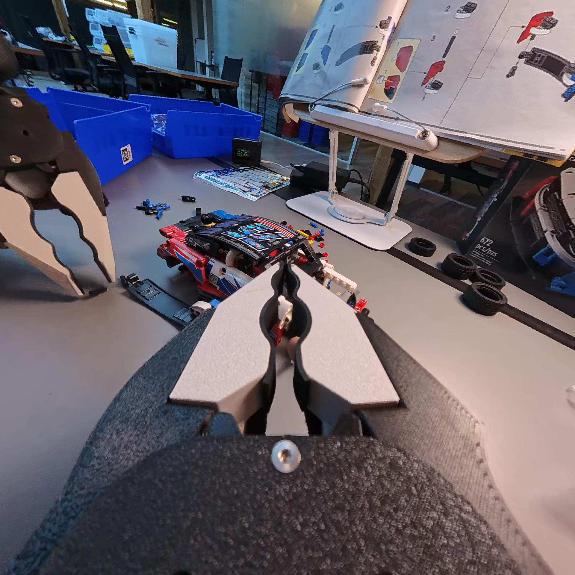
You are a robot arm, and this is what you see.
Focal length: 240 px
1. Is it the spot at pixel 330,156 or the spot at pixel 556,169 that's farther from the camera? Tell me briefly.
I think the spot at pixel 330,156.
2. Is it the spot at pixel 424,111 or the spot at pixel 146,84 that's farther from the camera? Tell me briefly.
I think the spot at pixel 146,84.
3. Is it the spot at pixel 57,192 or the spot at pixel 19,278 that's farther from the camera? Tell me briefly.
I think the spot at pixel 19,278.
4. I'd like the distance from the camera to the spot at pixel 432,195. Tell me briefly.
Roughly 322.6 centimeters from the viewpoint.
